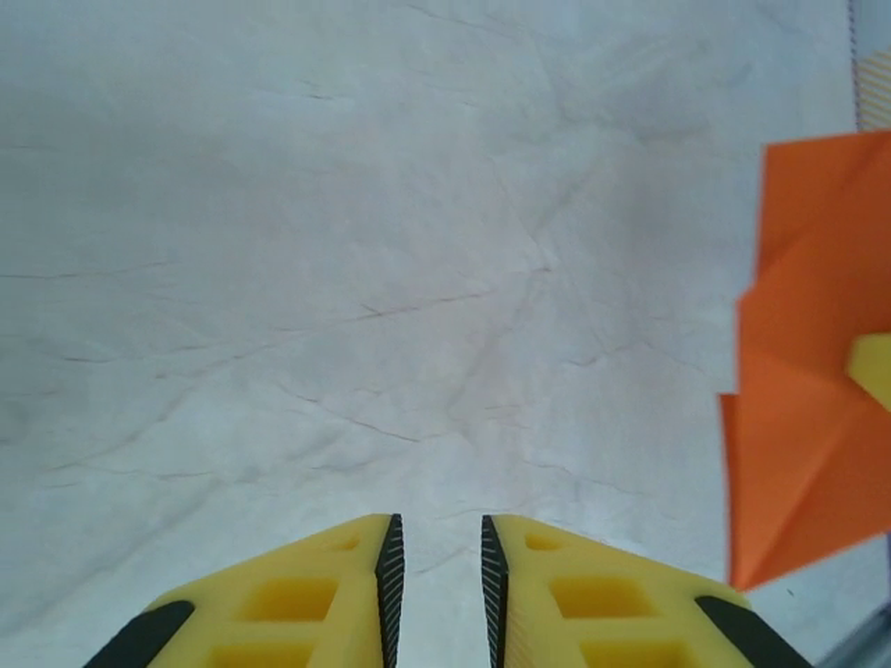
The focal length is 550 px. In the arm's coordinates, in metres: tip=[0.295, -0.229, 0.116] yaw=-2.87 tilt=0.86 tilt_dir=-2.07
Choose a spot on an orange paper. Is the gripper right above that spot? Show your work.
Orange paper: at (805, 434)
Going straight down, the gripper lands at: (241, 480)
Error right in the picture ≈ 0.179 m
Error up in the picture ≈ 0.009 m
Picture right, in the arm's axes = (cos(yaw), sin(yaw)) = (cos(-2.87), sin(-2.87)) = (-0.963, -0.268)
Picture up, in the arm's axes = (-sin(yaw), cos(yaw)) = (0.268, -0.963)
Move = error right × picture right + error up × picture up = 0.179 × (-0.963, -0.268) + 0.009 × (0.268, -0.963) = (-0.170, -0.057) m
New position = tip + move = (0.295, -0.229) + (-0.170, -0.057) = (0.125, -0.286) m
Length of the move = √((-0.170)² + (-0.057)²) = 0.179 m
Lined up (within 0.02 m)? 0.179 ≥ 0.02, so no
